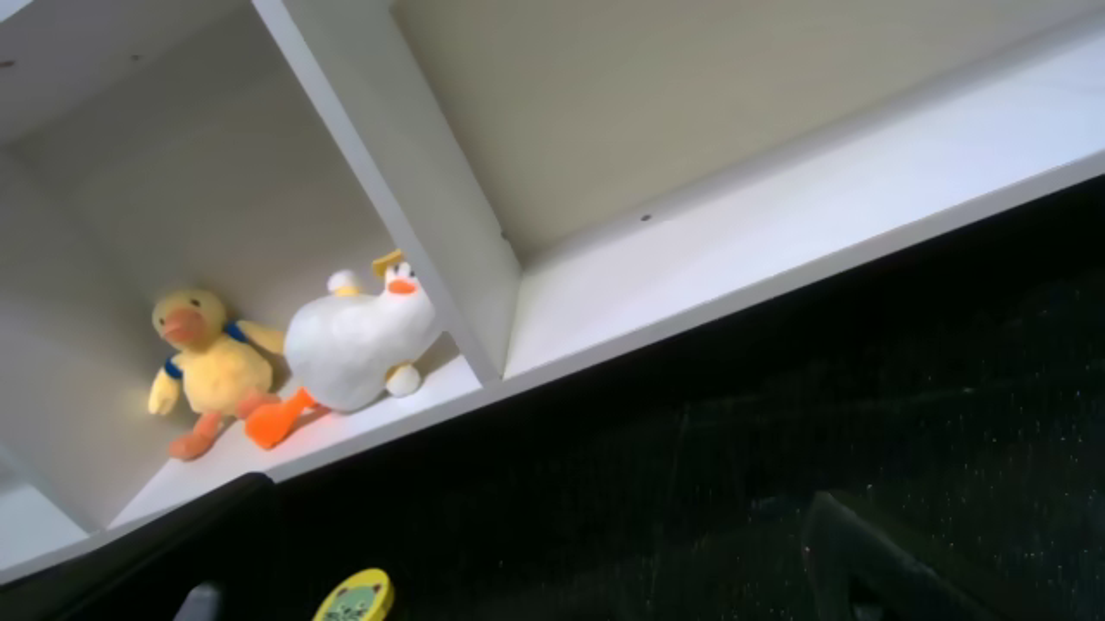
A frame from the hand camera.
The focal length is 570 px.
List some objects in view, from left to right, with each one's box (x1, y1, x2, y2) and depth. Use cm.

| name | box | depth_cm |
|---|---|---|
| white shelf unit | [0, 0, 1105, 542] | 47.6 |
| yellow duck plush toy | [148, 290, 283, 461] | 44.3 |
| white duck plush toy | [247, 250, 442, 448] | 34.7 |

